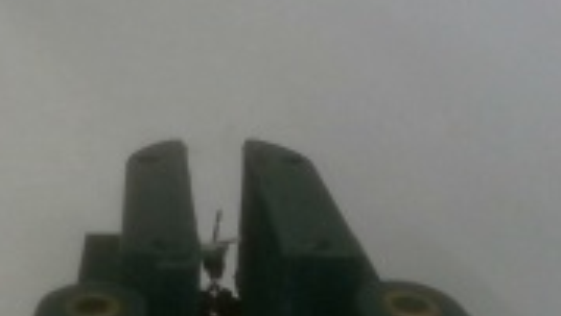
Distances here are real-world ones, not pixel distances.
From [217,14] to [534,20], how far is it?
75mm

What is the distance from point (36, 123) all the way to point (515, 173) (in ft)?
0.344

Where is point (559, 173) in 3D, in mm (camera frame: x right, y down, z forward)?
(57, 3, 157)

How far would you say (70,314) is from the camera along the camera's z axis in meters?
0.065

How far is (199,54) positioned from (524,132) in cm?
7.4

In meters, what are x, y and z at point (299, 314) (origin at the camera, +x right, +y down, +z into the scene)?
(0.002, 0.017, 0.075)

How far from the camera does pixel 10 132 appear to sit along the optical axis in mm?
147

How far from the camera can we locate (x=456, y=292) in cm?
14.2

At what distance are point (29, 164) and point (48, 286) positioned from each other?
2.9 centimetres

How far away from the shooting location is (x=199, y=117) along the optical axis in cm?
15.4

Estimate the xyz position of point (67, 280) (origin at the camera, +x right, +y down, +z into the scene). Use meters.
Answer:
(-0.043, 0.025, 0.134)

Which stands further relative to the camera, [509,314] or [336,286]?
[509,314]

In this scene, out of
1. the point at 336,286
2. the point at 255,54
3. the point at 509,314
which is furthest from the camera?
the point at 255,54

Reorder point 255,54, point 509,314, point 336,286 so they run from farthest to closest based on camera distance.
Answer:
1. point 255,54
2. point 509,314
3. point 336,286

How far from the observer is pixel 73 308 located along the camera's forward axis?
6.6cm

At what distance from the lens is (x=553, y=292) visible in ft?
0.474

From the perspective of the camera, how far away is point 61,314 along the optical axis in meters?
0.065

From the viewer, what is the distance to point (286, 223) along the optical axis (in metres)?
0.080

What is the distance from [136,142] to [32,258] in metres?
0.034

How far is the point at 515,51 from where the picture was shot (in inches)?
6.70

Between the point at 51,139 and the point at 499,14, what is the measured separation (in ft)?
0.362

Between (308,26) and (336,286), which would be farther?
(308,26)
